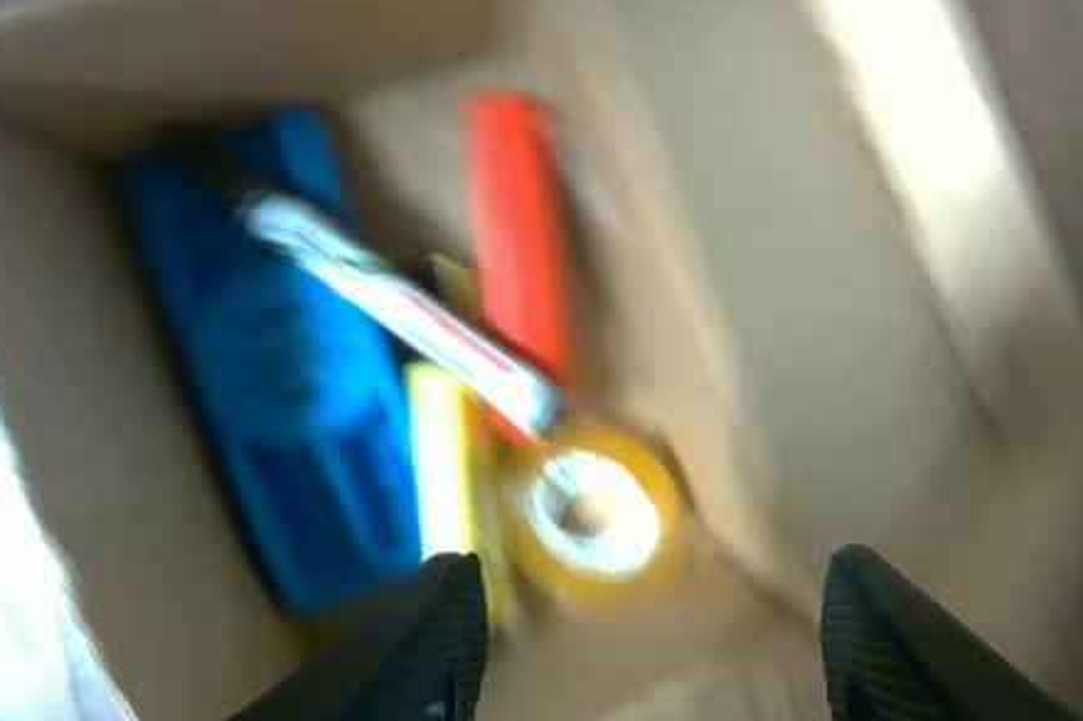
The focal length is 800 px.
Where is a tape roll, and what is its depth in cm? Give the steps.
Pixel: (596, 498)
Opposite edges: (598, 426), (598, 604)
Apparent size = 604 - 426 = 178 px
Real size ≈ 5.6 cm
Depth = focal length × real size / apparent size = 800 × 5.6 / 178 = 25.2 cm
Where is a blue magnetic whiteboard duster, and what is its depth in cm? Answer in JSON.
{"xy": [296, 377], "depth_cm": 23.3}
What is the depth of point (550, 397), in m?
0.240
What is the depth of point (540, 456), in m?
0.251
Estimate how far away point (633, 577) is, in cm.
25.5
